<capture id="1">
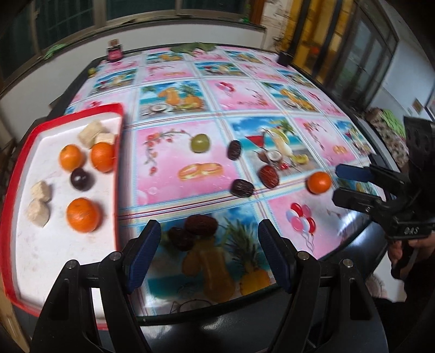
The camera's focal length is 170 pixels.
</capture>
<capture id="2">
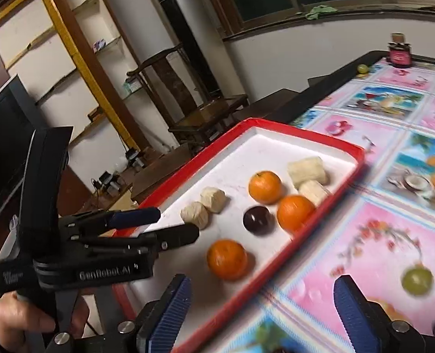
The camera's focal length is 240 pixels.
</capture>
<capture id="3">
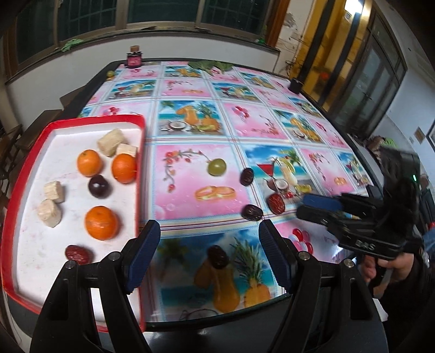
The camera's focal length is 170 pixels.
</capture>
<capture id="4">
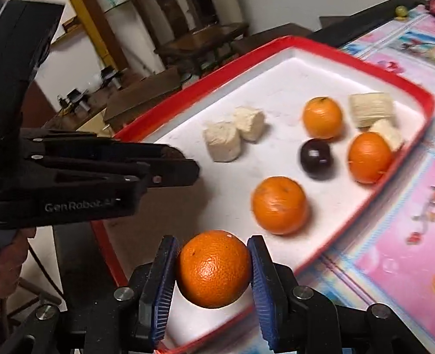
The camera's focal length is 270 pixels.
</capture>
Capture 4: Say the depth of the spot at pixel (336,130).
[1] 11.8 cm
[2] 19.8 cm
[2] 19.8 cm
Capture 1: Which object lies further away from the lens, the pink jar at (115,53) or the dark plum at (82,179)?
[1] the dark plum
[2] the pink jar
[2] the pink jar
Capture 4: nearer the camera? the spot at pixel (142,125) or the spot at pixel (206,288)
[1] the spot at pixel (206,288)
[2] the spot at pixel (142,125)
[1] the spot at pixel (206,288)
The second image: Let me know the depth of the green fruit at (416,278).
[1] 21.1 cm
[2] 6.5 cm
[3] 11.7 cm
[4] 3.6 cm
[3] 11.7 cm
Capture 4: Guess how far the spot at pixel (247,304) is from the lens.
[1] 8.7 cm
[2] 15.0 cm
[2] 15.0 cm
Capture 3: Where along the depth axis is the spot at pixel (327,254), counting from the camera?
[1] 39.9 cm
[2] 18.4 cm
[2] 18.4 cm
